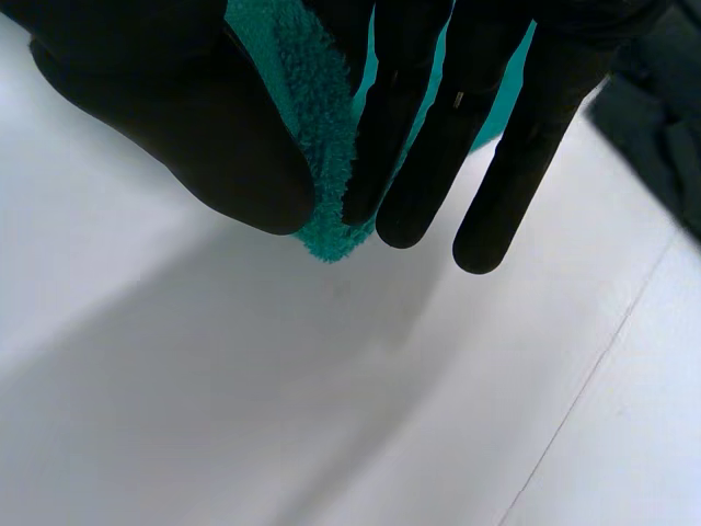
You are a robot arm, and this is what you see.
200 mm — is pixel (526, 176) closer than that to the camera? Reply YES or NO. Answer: YES.
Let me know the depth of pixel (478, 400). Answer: 190 mm.
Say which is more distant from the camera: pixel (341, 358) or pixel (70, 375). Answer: Pixel (341, 358).
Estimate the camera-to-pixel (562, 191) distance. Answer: 256 mm.
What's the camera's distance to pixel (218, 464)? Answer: 147 mm.
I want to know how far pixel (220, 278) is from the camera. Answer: 167 mm.
